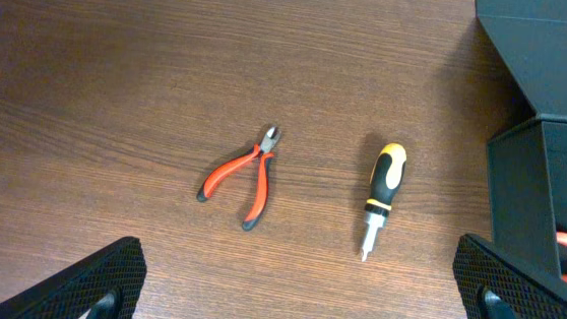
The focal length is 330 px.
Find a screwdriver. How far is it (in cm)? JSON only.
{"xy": [387, 175], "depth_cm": 32.3}
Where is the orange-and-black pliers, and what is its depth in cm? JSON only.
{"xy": [261, 150], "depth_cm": 35.0}
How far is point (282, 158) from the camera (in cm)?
35.7
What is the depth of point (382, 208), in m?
0.320
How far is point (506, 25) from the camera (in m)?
0.398
